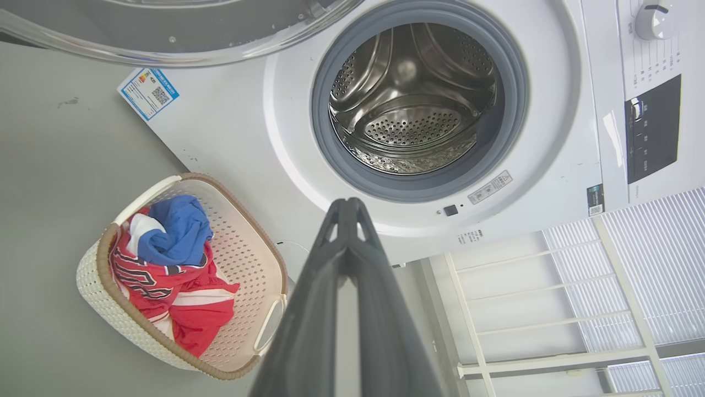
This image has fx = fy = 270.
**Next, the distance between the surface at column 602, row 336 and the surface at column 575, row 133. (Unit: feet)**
Around 5.7 ft, point to point.

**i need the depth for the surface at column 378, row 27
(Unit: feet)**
1.3 ft from the camera.

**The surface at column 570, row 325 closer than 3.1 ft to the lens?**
No

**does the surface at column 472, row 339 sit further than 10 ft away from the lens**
No

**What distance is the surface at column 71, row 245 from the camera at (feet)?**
About 1.3 ft from the camera.

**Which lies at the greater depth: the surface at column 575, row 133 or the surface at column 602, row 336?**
The farther one is the surface at column 602, row 336.

